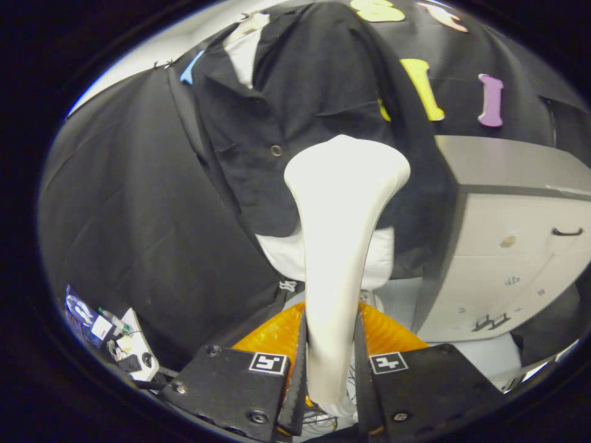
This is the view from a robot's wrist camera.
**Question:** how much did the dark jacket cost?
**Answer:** can't tell from a photo

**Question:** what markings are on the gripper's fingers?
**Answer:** Each side has a square black and white fiducial-style tag.

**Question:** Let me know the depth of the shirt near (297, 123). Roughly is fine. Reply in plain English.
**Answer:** The camera is 27cm from the shirt near (297, 123).

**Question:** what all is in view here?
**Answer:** A smooth white object in the gripper, a dark jacket with white cloth showing, black fabric, colored letter cutouts, a light cabinet with a dark handle, and some small items at lower left.

